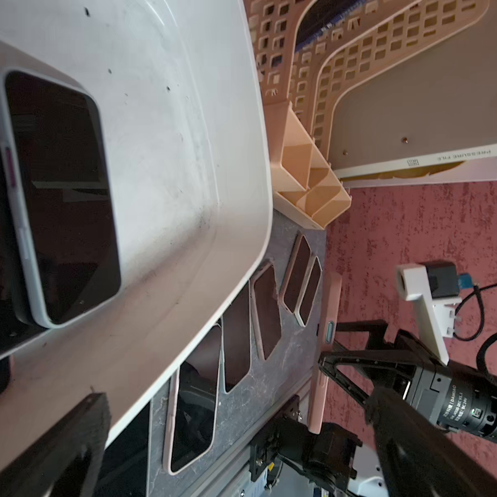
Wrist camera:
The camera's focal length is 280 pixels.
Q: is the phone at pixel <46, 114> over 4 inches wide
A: nope
